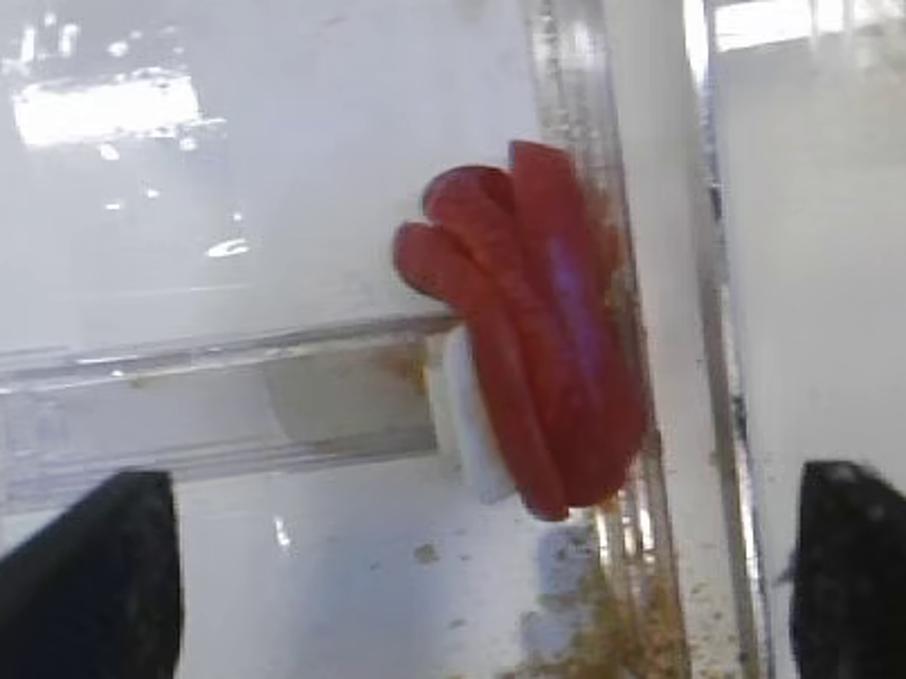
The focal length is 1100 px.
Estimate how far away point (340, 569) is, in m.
0.291
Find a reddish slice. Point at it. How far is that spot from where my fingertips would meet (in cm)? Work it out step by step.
Where the fingertips would meet: at (490, 544), depth ~ 12.1 cm
Reddish slice: at (430, 261), depth ~ 24.1 cm
Ahead = object depth - fingertip depth = 24.1 - 12.1 = 12.0 cm
Right of the fingertips ~ -1.2 cm
Down from the fingertips ~ -3.4 cm
Distance = sqrt(ahead**2 + right**2 + down**2) = sqrt(12.0**2 + (-1.2)**2 + (-3.4)**2) = 12.5 cm
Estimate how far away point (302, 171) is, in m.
0.281
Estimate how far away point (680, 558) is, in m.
0.290
